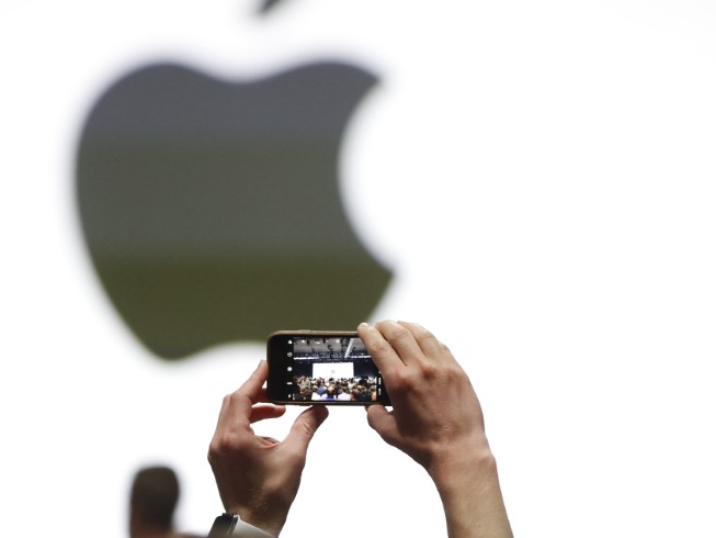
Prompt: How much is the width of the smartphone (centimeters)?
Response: Something like 6.9 cm.

